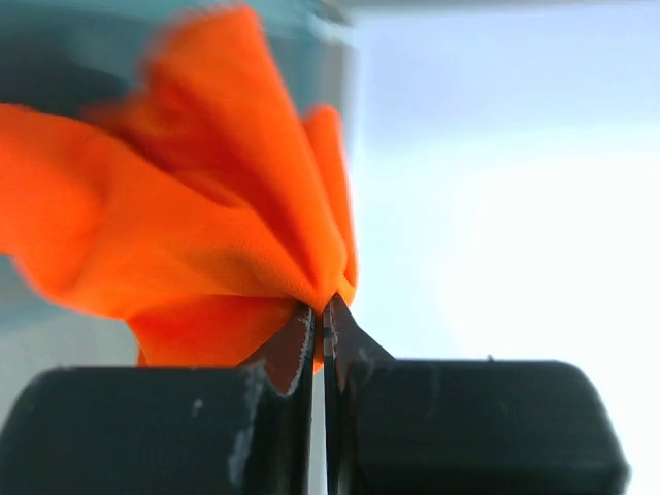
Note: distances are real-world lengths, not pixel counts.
The spot at column 68, row 439 is how far from the spot at column 394, row 122?
56.4 cm
The spot at column 483, row 50 is how far from the spot at column 62, row 14?
41.1 cm
The spot at column 631, row 465 is how far from the spot at column 626, row 123?
41.4 cm
Distance of the spot at column 483, row 50 from the lens?
46.1 cm
Estimate how far from the lens the spot at column 62, row 14 is.
28.9 cm
Say the depth of the spot at column 631, row 465.
49.9 cm
